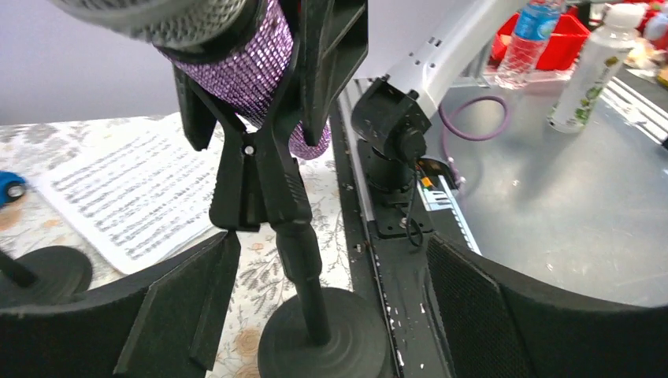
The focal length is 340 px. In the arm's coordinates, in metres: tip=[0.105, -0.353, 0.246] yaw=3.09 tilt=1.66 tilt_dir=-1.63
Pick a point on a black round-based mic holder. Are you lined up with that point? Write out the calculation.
Black round-based mic holder: pixel (351, 357)
Spot straight below the gripper: (337, 361)
Error right in the picture ≈ 0.011 m
Error up in the picture ≈ 0.004 m
Picture right, in the arm's axes = (cos(yaw), sin(yaw)) = (cos(3.09), sin(3.09)) = (-0.999, 0.052)
Picture up, in the arm's axes = (-sin(yaw), cos(yaw)) = (-0.052, -0.999)
Move = error right × picture right + error up × picture up = 0.011 × (-0.999, 0.052) + 0.004 × (-0.052, -0.999) = (-0.011, -0.003) m
Goal = tip + move = (0.105, -0.353) + (-0.011, -0.003) = (0.094, -0.356) m
Distance to move = √((-0.011)² + (-0.003)²) = 0.011 m
Lined up (within 0.02 m)? 0.011 < 0.02, so yes
